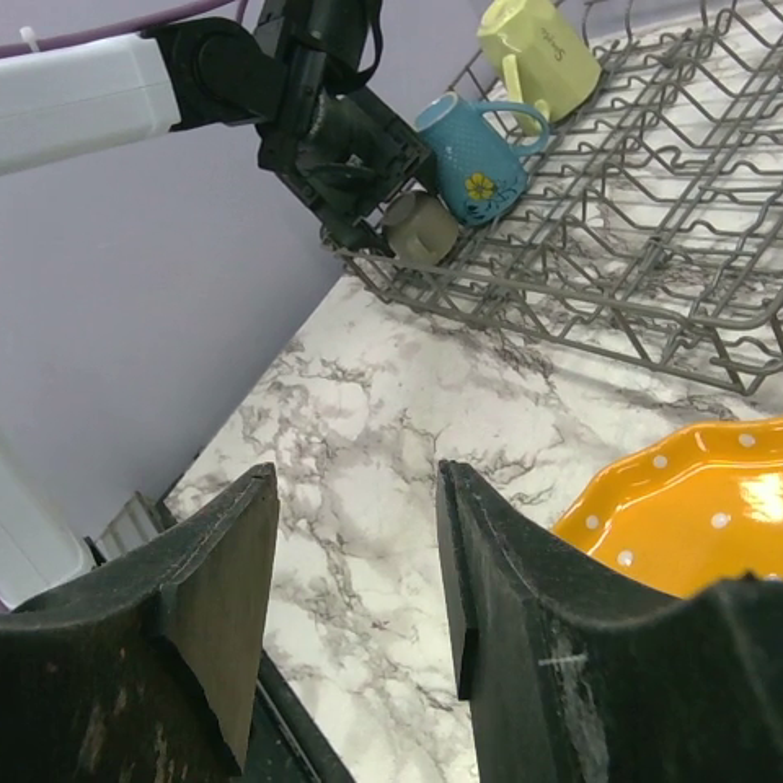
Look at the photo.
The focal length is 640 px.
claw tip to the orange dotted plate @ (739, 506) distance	22.5 cm
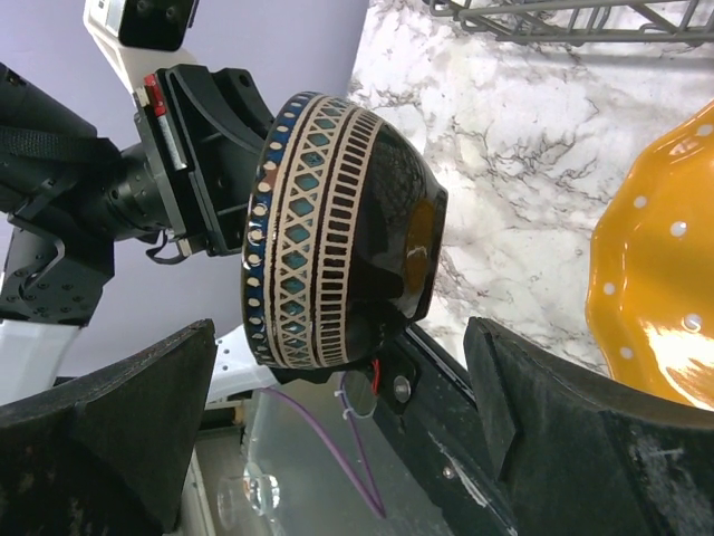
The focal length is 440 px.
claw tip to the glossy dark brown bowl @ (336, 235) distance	3.4 cm
